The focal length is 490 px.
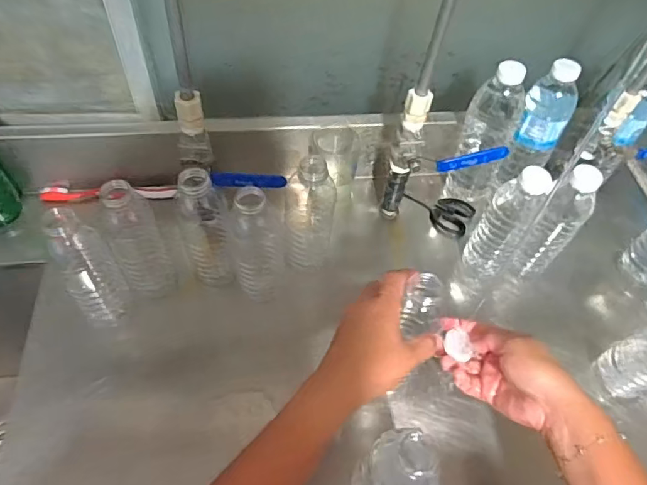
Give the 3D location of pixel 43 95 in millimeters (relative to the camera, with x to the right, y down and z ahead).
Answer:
(-413, -217, 730)

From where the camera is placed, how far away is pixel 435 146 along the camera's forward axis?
27.88 inches

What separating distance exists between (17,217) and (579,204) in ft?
2.394

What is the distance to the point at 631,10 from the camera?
74.6 centimetres

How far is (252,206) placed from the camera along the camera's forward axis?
49.3 cm

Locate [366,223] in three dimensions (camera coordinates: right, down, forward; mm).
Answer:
(62, -27, 709)

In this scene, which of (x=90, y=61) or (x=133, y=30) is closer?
(x=133, y=30)

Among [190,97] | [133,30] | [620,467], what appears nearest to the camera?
[620,467]

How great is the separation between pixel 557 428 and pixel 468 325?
129 mm

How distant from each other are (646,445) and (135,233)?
2.021ft

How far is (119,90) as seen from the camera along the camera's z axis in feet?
2.403

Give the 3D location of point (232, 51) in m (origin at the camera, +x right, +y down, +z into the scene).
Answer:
(-0.121, -0.253, 0.657)

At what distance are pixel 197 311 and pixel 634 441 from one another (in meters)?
0.543

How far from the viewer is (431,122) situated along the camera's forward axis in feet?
2.222

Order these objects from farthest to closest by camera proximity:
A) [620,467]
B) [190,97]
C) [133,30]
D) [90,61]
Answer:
1. [90,61]
2. [133,30]
3. [190,97]
4. [620,467]

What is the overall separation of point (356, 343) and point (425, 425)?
8.09 inches

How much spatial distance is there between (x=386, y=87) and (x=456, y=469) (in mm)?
519

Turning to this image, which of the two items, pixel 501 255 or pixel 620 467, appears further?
pixel 501 255

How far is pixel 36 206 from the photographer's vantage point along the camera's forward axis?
0.701 metres

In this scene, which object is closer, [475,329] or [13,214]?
[475,329]

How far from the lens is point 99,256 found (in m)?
0.543

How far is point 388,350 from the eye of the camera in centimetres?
39.9

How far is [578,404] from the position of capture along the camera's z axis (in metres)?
0.408
